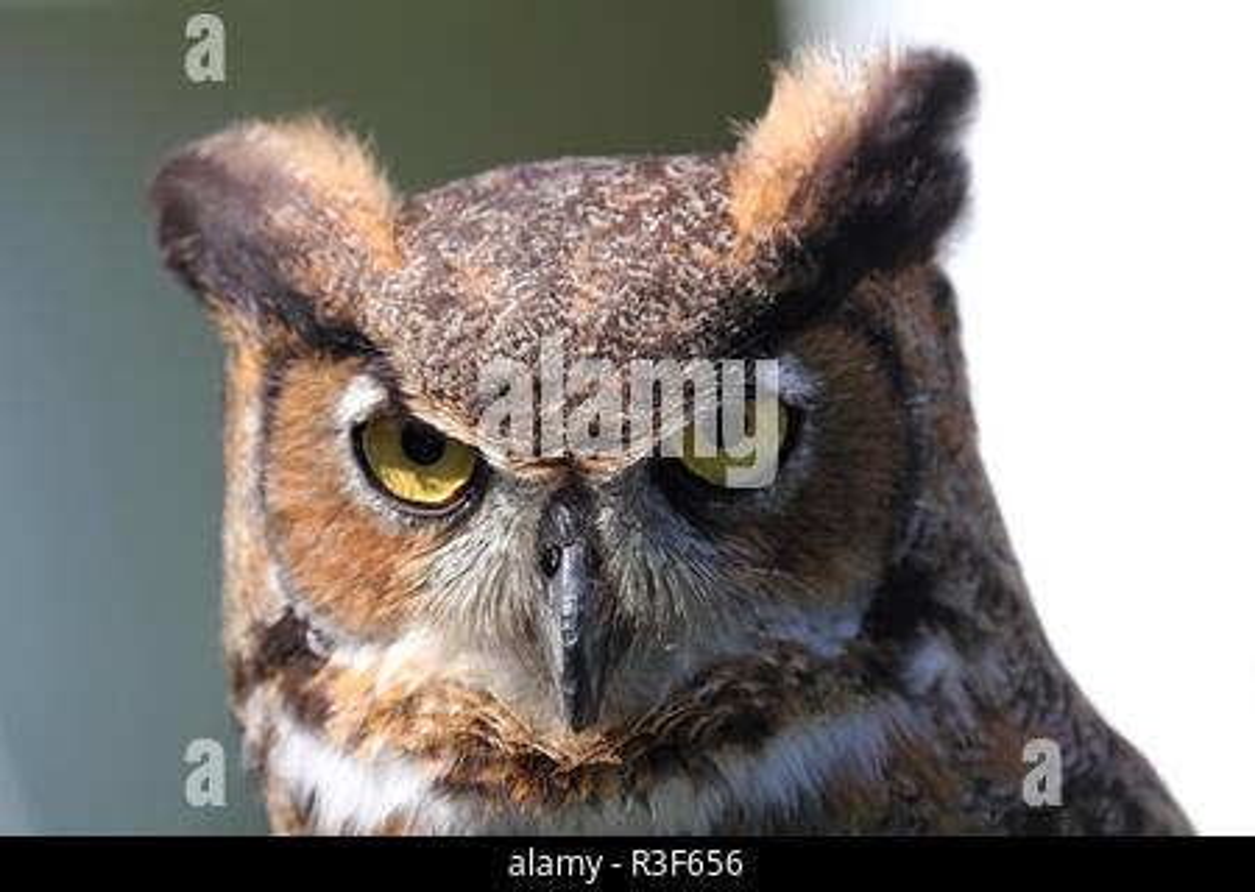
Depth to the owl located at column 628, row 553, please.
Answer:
463 mm.
